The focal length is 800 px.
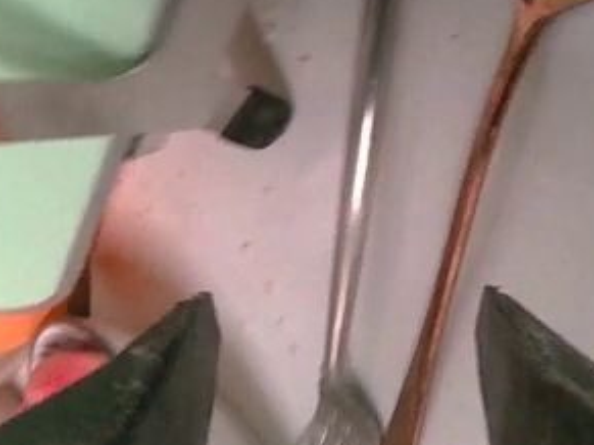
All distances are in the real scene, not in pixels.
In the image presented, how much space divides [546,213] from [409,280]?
0.150ft

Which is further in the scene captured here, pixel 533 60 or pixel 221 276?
pixel 221 276

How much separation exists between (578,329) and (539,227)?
21 millimetres

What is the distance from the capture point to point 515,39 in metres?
0.142

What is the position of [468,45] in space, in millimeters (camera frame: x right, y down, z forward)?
(33, -34, 150)

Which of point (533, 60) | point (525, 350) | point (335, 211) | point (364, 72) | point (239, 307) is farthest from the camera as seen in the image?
point (239, 307)

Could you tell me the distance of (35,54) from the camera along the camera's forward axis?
0.163 metres

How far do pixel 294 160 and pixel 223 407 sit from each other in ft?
0.373

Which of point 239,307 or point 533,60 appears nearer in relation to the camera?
point 533,60

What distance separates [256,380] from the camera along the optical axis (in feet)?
0.876

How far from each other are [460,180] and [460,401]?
56 millimetres

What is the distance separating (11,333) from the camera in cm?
31.9

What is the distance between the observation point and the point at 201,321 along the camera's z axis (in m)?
0.134

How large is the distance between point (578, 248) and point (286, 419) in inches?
5.39

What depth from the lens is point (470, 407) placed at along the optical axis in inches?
7.39

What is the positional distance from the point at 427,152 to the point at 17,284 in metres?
0.170

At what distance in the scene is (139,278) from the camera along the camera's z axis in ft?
1.024

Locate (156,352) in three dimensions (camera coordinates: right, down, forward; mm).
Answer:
(-20, 19, 117)

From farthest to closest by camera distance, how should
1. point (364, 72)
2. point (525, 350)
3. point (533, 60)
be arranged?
point (364, 72) > point (533, 60) > point (525, 350)

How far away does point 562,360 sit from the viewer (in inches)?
4.19

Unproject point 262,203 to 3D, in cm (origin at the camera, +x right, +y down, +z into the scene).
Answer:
(-1.0, -0.6, 22.6)

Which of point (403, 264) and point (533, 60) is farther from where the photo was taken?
point (403, 264)

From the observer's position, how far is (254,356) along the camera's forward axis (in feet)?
0.862
